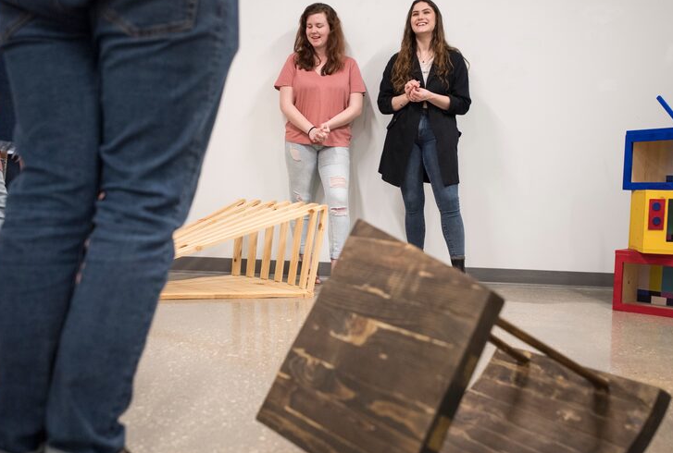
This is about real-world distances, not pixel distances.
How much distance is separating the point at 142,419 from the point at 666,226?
7.15 feet

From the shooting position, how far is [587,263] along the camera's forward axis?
135 inches

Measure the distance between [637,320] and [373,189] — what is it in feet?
5.24

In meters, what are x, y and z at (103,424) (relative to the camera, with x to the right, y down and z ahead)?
(-0.26, 0.22, 0.74)

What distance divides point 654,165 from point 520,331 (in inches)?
84.3

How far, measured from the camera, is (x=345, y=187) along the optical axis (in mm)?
3466

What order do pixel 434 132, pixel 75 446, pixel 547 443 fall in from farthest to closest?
pixel 434 132, pixel 547 443, pixel 75 446

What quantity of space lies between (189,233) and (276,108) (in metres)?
1.16

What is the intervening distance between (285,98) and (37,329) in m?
2.86

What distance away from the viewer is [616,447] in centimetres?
98

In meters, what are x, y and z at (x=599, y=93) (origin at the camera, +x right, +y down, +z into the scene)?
(1.35, -0.68, 3.37)

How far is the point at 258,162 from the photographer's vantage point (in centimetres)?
377

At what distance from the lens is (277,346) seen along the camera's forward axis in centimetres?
193

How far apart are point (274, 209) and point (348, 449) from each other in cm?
218

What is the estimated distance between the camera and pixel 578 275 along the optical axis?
11.2 feet

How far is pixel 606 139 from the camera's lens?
337 centimetres

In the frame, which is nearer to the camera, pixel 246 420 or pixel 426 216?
pixel 246 420

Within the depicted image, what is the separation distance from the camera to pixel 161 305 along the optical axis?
262 cm

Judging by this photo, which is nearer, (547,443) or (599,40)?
(547,443)

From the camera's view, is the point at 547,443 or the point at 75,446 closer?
the point at 75,446

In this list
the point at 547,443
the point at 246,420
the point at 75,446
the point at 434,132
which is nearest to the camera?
the point at 75,446

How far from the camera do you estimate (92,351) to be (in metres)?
0.72

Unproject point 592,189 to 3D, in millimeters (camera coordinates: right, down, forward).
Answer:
(1330, -194, 3400)
